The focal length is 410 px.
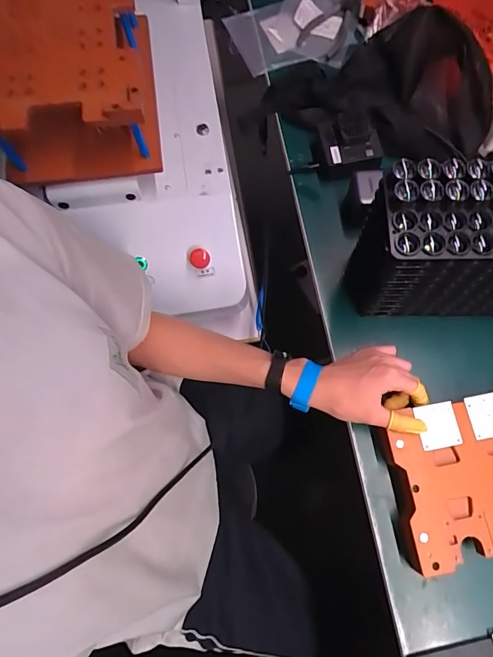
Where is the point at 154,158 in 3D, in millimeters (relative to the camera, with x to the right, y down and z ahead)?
(-115, -218, 559)

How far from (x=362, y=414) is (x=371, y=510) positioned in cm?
11.7

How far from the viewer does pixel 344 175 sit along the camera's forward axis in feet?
1.822

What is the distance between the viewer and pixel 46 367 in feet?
0.882

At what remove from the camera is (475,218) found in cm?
37.5

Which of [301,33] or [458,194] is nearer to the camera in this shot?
[458,194]

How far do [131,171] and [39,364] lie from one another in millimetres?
356

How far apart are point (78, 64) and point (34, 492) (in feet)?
1.547

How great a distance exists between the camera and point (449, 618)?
15.51 inches

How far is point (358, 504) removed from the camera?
823mm

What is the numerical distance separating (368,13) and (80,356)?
2.206 ft

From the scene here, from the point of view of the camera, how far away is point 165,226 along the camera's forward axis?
603mm

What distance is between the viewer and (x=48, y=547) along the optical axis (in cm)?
24.7

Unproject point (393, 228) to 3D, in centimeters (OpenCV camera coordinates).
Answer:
(13.9, -9.2, 37.7)

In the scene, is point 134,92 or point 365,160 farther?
point 365,160

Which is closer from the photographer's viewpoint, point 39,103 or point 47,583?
point 47,583

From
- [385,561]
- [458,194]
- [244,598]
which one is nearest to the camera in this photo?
[458,194]

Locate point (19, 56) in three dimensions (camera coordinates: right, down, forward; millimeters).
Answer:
(-246, -297, 500)

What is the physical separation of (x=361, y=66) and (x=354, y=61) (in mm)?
30

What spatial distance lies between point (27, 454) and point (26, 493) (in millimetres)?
22

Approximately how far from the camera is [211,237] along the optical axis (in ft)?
1.996

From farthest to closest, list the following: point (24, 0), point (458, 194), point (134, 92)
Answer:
point (24, 0) > point (134, 92) > point (458, 194)

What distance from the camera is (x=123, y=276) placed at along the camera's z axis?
44.4 cm
